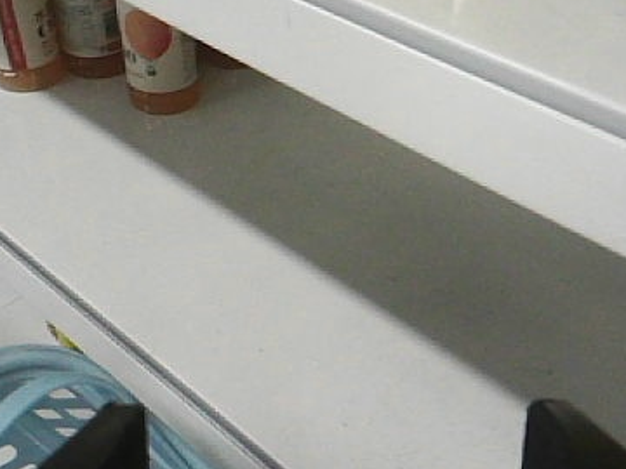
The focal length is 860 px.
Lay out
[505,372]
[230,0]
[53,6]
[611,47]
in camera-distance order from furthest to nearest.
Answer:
[53,6]
[505,372]
[230,0]
[611,47]

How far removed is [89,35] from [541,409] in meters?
0.74

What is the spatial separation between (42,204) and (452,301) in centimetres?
32.5

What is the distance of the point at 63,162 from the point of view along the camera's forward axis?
71.4 cm

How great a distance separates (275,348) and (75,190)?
0.23 metres

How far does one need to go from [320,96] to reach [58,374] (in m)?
0.17

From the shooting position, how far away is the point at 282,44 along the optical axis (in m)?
0.29

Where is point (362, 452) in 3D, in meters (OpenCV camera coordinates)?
(0.029, 0.127, 0.495)

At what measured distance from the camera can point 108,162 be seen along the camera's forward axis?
2.346 ft

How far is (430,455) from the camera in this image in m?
0.49

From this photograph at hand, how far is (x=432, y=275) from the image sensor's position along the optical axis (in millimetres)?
613

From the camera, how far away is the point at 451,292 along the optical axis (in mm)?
599

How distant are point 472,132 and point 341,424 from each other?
301 mm

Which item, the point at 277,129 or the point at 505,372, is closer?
the point at 505,372

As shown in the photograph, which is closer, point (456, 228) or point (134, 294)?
point (134, 294)

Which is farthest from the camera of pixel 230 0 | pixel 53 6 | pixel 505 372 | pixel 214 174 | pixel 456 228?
pixel 53 6

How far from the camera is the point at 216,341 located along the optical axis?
0.56 meters

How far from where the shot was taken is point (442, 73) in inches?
9.81

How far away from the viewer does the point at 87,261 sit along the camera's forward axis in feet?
2.04

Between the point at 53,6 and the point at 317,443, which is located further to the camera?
the point at 53,6

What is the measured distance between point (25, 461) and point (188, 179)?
347 millimetres

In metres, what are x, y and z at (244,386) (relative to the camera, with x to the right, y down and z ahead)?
(-0.042, 0.095, 0.532)

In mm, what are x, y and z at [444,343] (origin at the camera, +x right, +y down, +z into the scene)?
(87, 72, 563)
